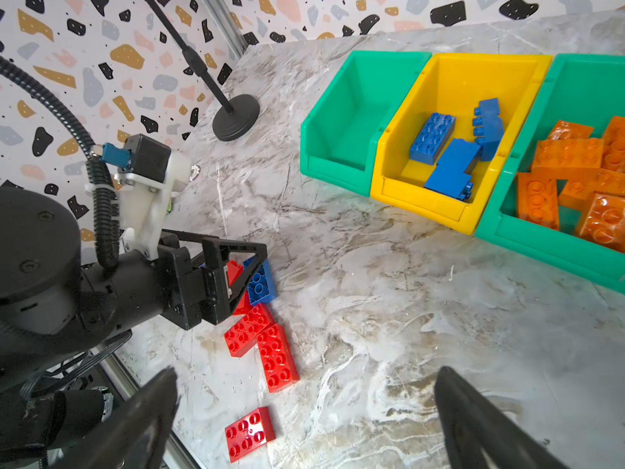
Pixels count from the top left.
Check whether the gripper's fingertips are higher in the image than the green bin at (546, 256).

No

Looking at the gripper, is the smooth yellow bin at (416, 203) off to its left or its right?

Right

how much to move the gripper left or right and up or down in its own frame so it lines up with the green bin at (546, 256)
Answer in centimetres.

Right 21.3 cm, down 3.4 cm

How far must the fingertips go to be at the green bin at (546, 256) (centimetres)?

25.8 cm

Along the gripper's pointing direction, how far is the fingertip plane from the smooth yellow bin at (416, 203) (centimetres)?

21.8 cm

